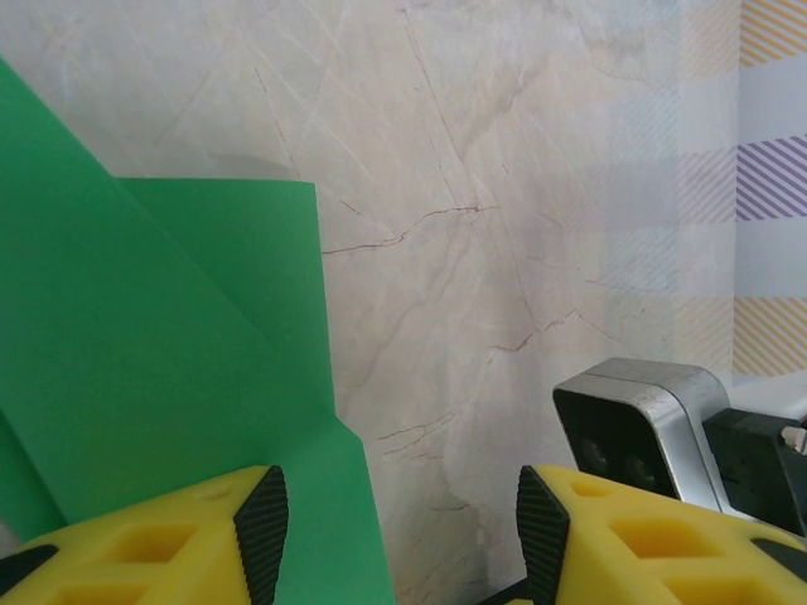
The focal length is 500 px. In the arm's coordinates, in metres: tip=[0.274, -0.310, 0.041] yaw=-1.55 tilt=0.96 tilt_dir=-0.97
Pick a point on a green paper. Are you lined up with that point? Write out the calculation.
Green paper: pixel (158, 374)
Going straight down, the gripper lands at: (328, 469)
Offset right in the image ≈ -0.036 m
Offset up in the image ≈ 0.025 m
Image right, in the arm's axes = (cos(yaw), sin(yaw)) = (cos(-1.55), sin(-1.55)) = (0.021, -1.000)
Image up, in the arm's axes = (-sin(yaw), cos(yaw)) = (1.000, 0.021)
Move = offset right × image right + offset up × image up = -0.036 × (0.021, -1.000) + 0.025 × (1.000, 0.021) = (0.024, 0.037) m
Target = tip + move = (0.274, -0.310) + (0.024, 0.037) = (0.298, -0.273) m
Distance to move = √(0.024² + 0.037²) = 0.044 m
Lined up (within 0.02 m)? 0.044 ≥ 0.02, so no
